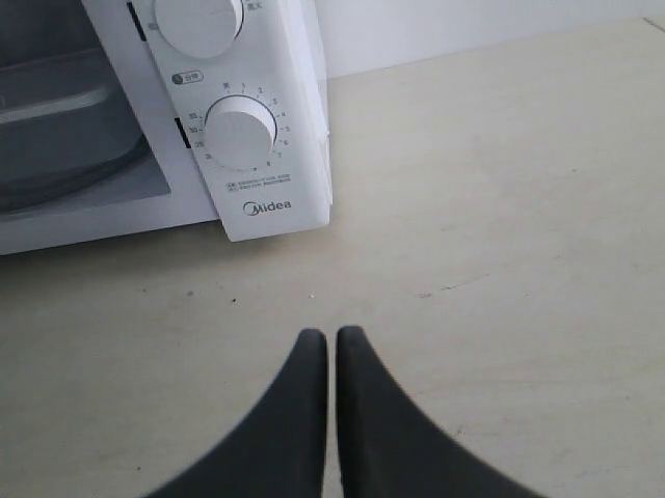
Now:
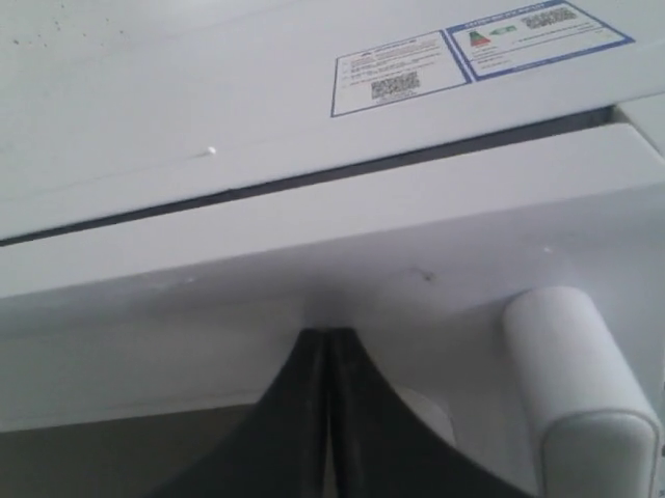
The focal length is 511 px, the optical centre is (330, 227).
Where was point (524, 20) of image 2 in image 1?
out of view
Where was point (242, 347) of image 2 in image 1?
out of view
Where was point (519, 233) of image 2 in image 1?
out of view
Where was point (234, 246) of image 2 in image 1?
out of view
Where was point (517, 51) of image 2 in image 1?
out of view
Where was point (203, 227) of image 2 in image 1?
out of view
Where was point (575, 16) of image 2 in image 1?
out of view
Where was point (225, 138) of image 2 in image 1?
out of view
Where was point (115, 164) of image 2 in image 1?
out of view
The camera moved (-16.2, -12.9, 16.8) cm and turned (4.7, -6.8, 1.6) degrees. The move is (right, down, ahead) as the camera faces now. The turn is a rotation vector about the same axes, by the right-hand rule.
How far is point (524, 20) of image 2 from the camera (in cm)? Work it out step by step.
Same point in image 1: out of view, so can't triangulate
Estimated depth ≈ 19.9 cm
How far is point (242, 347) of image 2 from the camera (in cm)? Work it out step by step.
Same point in image 1: out of view, so can't triangulate
Estimated depth ≈ 12.5 cm
